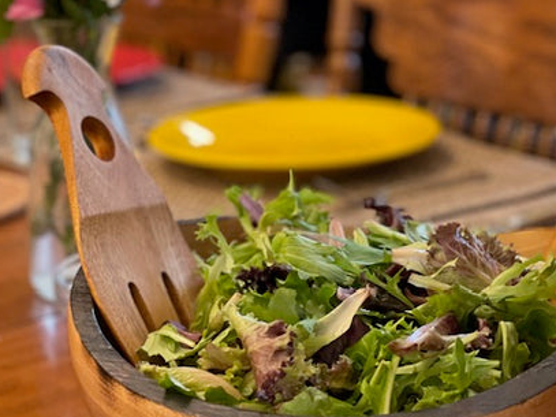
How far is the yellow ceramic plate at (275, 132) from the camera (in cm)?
134.8
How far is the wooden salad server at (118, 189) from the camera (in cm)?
68.5
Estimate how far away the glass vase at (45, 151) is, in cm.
94.6
